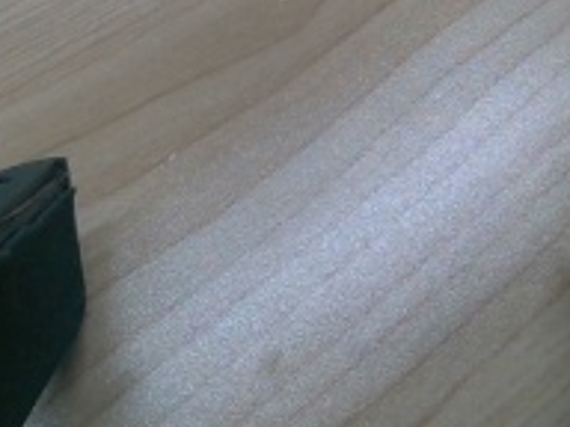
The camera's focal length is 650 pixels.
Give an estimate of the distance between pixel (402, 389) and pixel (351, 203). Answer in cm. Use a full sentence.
The distance from pixel (402, 389) to pixel (351, 203) is 3.2 cm.

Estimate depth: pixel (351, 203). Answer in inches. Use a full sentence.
The depth of pixel (351, 203) is 4.3 in.

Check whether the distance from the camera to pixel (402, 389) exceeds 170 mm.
No.

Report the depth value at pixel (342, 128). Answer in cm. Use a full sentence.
Pixel (342, 128) has a depth from the camera of 11.5 cm.

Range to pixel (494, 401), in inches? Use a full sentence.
Pixel (494, 401) sits 3.8 in from the camera.

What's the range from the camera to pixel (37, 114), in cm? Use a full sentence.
The estimated depth of pixel (37, 114) from the camera is 11.6 cm.

